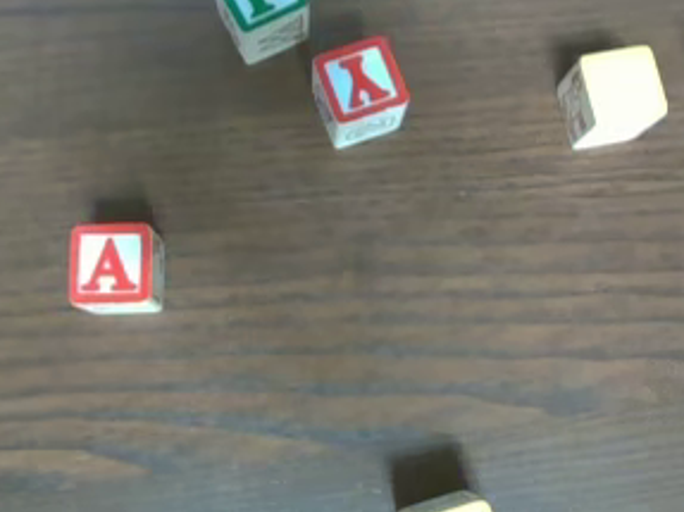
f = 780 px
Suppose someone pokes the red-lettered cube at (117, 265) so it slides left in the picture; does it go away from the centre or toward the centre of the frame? away from the centre
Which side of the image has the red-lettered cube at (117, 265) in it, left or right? left
